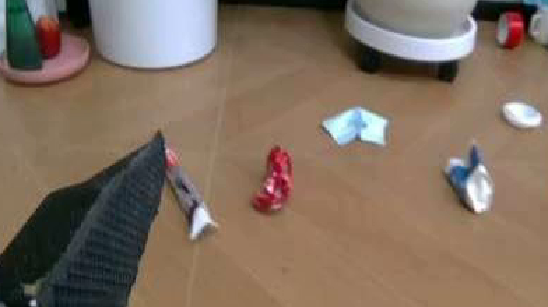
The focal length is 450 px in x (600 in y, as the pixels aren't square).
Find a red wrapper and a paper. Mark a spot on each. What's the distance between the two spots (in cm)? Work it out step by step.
Red wrapper: at (274, 193), depth: about 82.9 cm
Paper: at (354, 123), depth: about 106.6 cm
Difference in the image plane: about 20.1 cm
Depth difference = 106.6 - 82.9 = 23.7 cm
Distance = sqrt(difference in the image plane^2 + depth difference^2) = sqrt(20.1^2 + 23.7^2) = 31.1 cm
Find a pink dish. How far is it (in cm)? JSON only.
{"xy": [69, 63], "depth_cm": 115.5}
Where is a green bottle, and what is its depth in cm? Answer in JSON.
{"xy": [23, 46], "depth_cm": 111.1}
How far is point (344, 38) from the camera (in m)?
1.516
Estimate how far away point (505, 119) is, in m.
1.174
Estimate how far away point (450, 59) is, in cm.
126.0
